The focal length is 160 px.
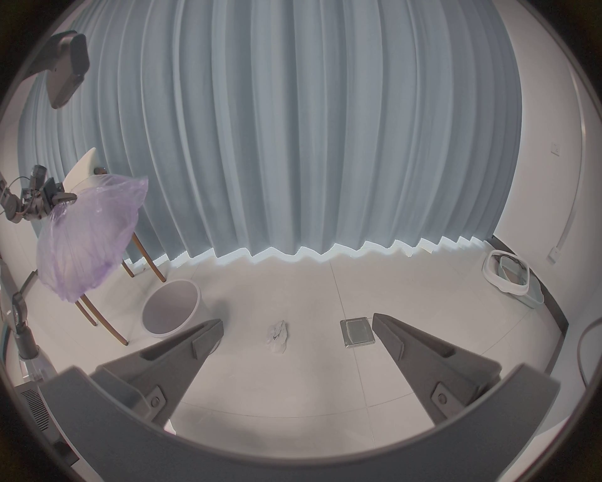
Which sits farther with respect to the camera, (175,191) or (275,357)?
(175,191)

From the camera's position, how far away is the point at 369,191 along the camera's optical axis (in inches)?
27.83

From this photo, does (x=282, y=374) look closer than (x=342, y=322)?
Yes

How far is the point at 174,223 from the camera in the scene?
833 millimetres

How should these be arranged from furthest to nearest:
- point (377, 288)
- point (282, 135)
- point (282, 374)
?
point (377, 288) > point (282, 135) > point (282, 374)

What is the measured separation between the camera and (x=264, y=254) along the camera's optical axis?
0.97 metres

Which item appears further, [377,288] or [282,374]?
[377,288]

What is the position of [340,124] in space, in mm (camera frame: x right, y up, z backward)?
(167, 480, -564)

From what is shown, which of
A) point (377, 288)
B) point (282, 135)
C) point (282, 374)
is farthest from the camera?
point (377, 288)

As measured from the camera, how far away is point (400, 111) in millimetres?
488

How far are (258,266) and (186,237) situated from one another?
0.46 meters

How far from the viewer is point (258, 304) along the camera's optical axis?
0.68 metres

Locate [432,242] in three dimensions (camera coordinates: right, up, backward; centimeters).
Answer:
(87.5, -0.4, -88.0)

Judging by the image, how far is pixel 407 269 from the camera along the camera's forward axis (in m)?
0.80

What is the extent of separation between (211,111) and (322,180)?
585 mm

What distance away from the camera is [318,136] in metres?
0.58

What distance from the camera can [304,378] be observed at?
17.05 inches

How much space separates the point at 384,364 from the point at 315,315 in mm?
325

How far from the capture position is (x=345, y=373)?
436 millimetres

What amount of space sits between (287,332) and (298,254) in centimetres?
46.6

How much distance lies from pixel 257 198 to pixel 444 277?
43.65 inches

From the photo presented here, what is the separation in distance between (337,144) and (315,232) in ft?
1.43

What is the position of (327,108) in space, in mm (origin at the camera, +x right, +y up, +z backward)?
(104, 507, -506)
